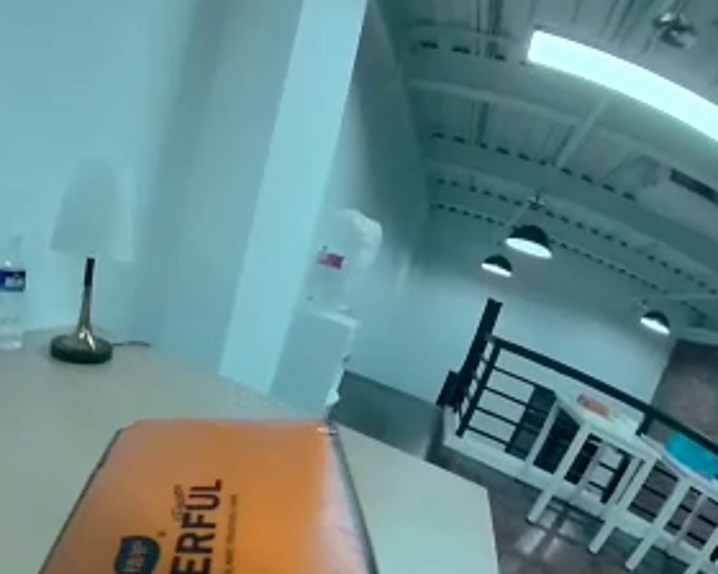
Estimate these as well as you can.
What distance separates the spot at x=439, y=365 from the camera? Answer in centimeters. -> Estimated at 519.2 centimeters.
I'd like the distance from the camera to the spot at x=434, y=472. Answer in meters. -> The camera is 0.660 meters from the spot at x=434, y=472.
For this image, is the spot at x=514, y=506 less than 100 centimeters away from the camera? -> No
